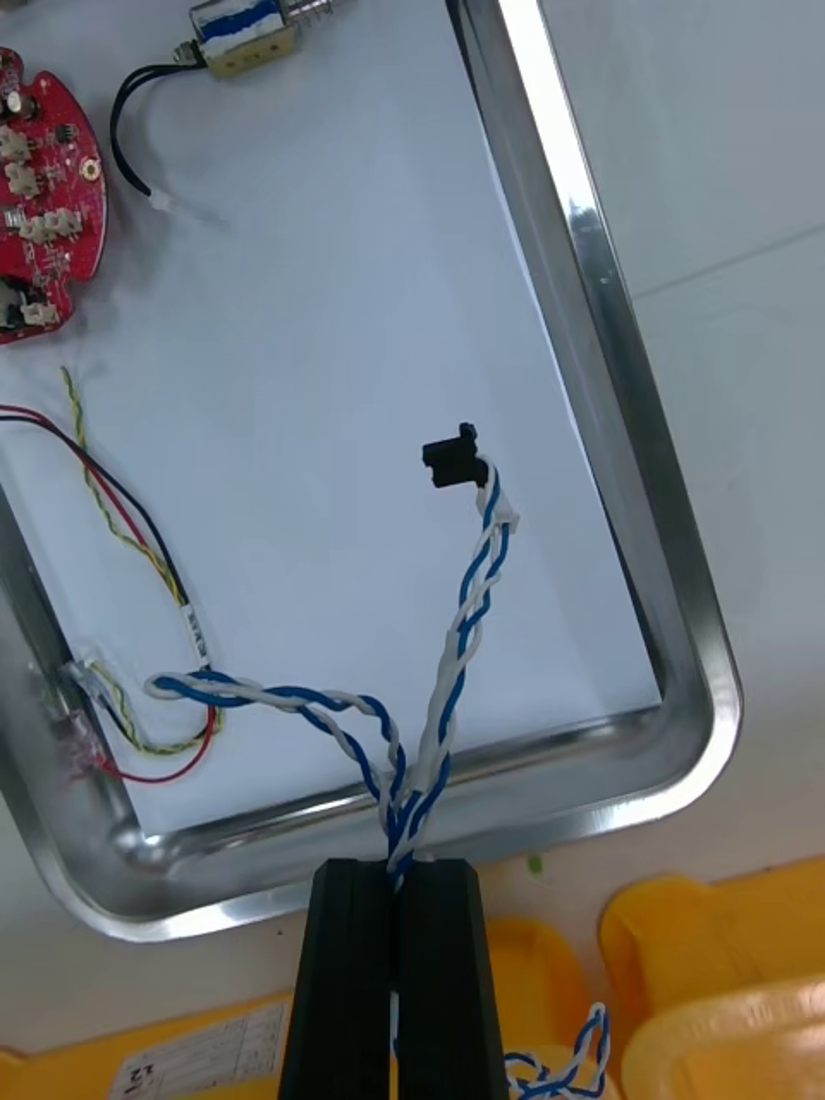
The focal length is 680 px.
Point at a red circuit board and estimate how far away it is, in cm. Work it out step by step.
Position in the image: (67, 165)
Edge pixels: (53, 76), (53, 330)
Apparent size = 330 - 76 = 254 px
True size ≈ 7.9 cm
Depth = focal length * true size / apparent size = 680 * 7.9 / 254 = 21.1 cm
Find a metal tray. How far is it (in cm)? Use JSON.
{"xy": [90, 846], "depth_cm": 26.1}
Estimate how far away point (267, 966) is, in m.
0.288
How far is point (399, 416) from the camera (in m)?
0.237
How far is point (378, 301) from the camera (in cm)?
23.1
